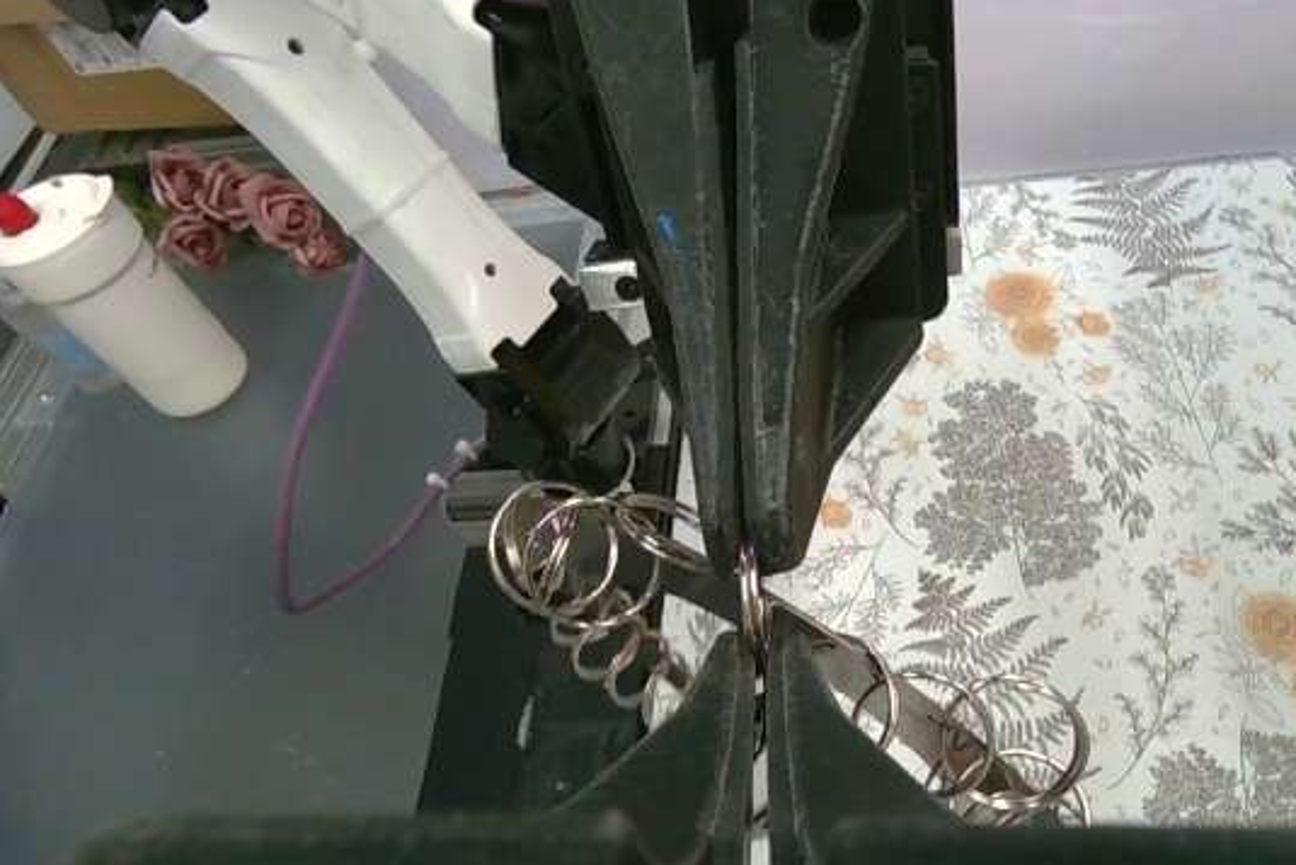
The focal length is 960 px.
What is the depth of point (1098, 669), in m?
0.499
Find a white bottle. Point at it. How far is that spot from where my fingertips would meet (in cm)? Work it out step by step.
Where the fingertips would meet: at (764, 651), depth ≈ 14.9 cm
White bottle: at (76, 253), depth ≈ 59.2 cm
Forward = object depth - fingertip depth = 59.2 - 14.9 = 44.3 cm
Right of the fingertips ≈ -43.7 cm
Down from the fingertips ≈ -19.3 cm
Straight-line distance = sqrt(forward^2 + right^2 + down^2) = sqrt(44.3^2 + (-43.7)^2 + (-19.3)^2) = 65.2 cm
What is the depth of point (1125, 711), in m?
0.484
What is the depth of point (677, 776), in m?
0.088
